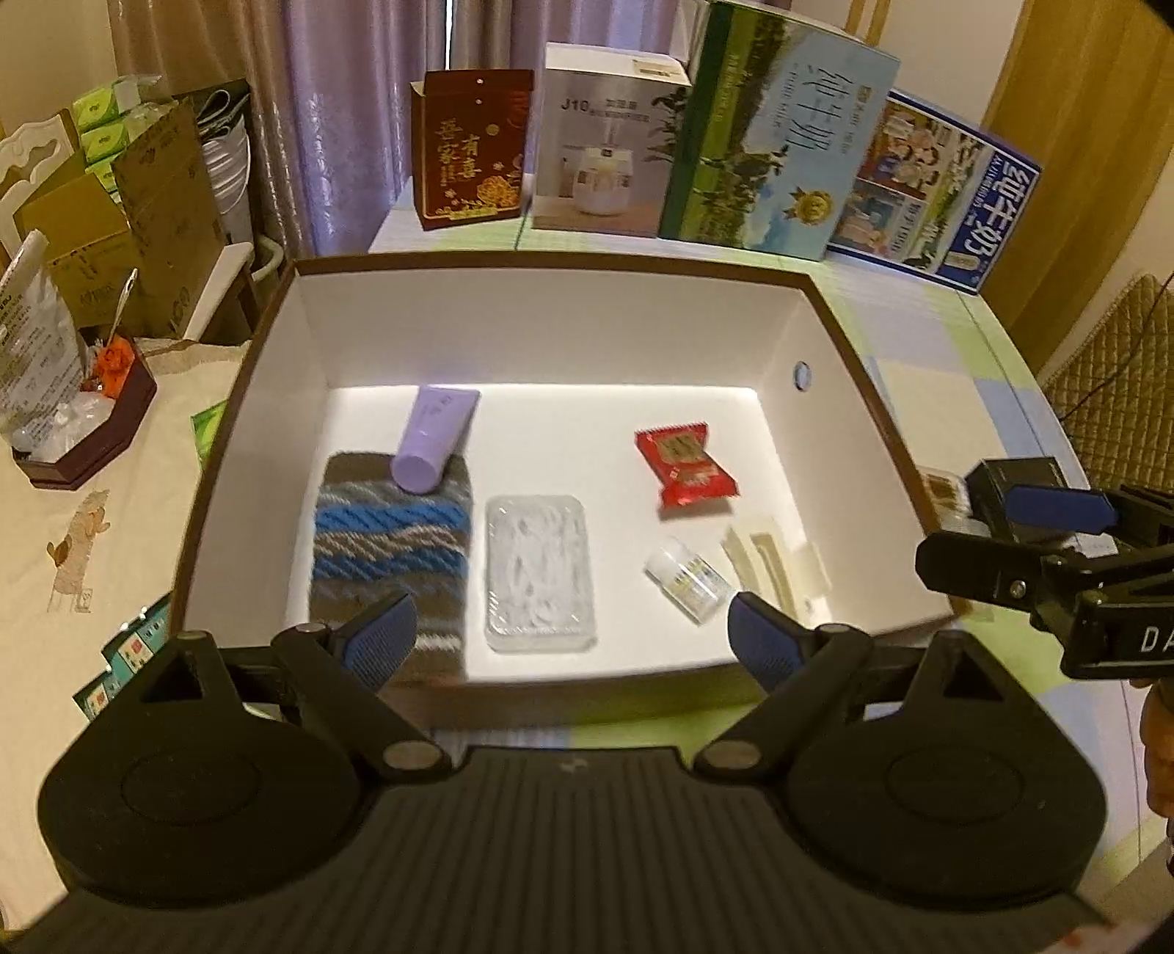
Q: In image coordinates, is the knit pouch located right or left of the small white bottle?
A: Left
Q: Would you say the small white bottle is wider than 59 mm? (Y/N)
A: N
